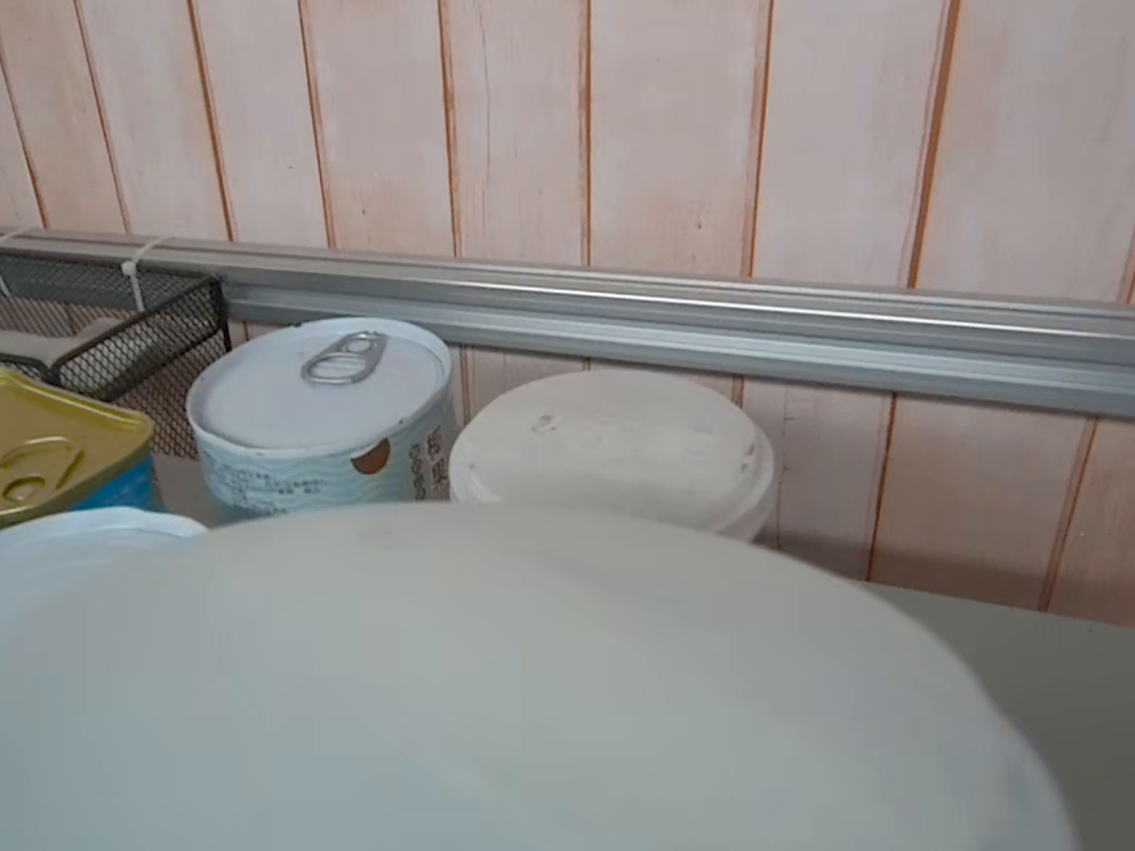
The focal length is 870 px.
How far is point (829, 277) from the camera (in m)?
0.373
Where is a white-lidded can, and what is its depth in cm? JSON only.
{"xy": [319, 417], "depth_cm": 23.2}
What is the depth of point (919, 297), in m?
0.347
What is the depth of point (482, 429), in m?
0.193
